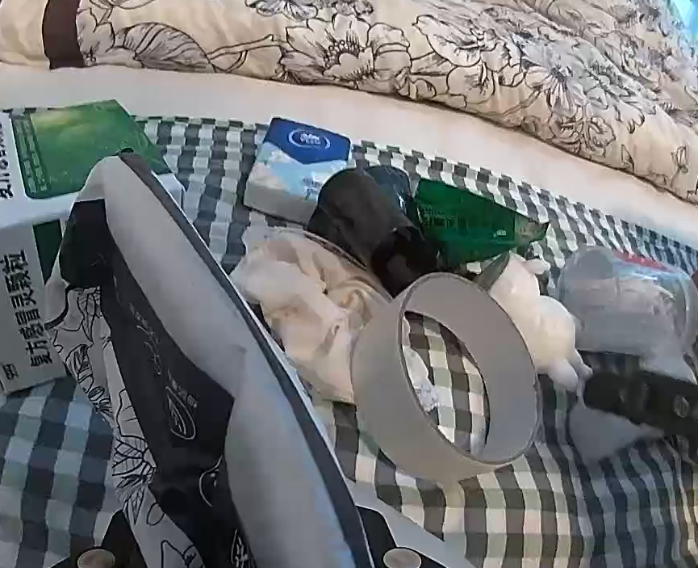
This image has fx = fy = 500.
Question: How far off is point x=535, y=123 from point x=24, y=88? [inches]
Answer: Estimated: 18.4 inches.

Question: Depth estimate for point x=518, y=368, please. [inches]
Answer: 8.5 inches.

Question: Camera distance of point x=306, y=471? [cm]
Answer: That's 6.6 centimetres.

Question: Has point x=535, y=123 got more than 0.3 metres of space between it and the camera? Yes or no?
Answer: Yes

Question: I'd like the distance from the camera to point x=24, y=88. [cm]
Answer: That's 32.5 centimetres.

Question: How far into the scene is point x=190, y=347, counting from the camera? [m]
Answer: Estimated at 0.076 metres.

